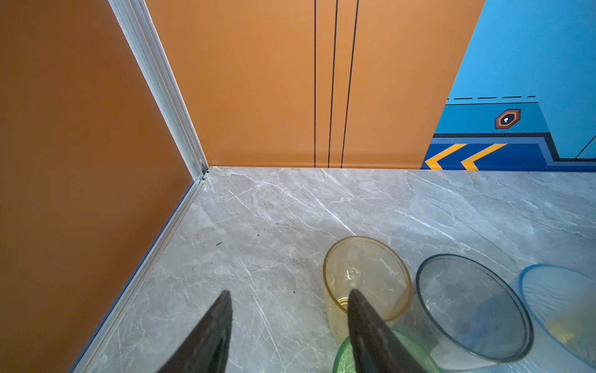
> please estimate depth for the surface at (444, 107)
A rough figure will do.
18 in.
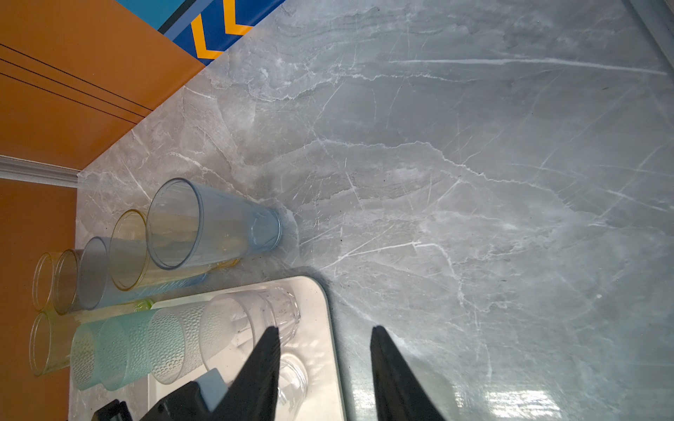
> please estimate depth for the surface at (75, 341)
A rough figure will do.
13 in.
